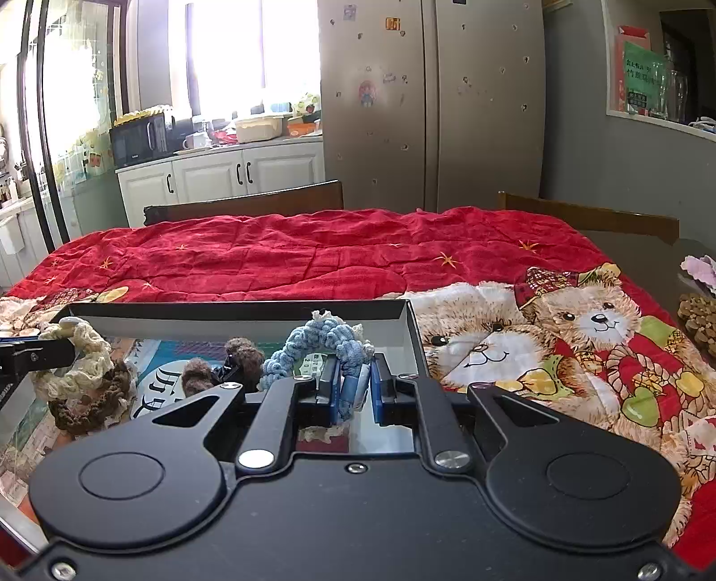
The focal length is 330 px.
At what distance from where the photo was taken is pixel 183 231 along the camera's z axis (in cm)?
47.2

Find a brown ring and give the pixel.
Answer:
(90,402)

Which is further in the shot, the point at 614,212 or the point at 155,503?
the point at 614,212

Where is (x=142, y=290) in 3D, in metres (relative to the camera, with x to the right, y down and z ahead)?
(-0.247, 0.010, 0.328)

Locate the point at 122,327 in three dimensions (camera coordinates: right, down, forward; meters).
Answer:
(-0.205, 0.040, 0.239)

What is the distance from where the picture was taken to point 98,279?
35.5cm

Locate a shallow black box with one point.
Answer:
[233,309]

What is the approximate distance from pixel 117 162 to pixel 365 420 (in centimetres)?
222.3

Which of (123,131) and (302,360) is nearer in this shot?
(302,360)

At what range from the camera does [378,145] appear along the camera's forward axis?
119.9 cm

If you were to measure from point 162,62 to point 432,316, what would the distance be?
7.978 feet

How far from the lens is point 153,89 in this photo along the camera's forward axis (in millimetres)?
1684

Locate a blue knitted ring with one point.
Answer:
[322, 340]

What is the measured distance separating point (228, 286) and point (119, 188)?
2129mm

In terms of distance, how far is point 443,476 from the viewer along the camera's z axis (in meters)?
0.052

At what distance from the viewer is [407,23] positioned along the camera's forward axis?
0.951 meters

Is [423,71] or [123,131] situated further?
[123,131]

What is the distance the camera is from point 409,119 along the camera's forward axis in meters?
1.144

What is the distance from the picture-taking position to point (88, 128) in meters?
1.417

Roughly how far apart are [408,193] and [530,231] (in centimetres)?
90.5
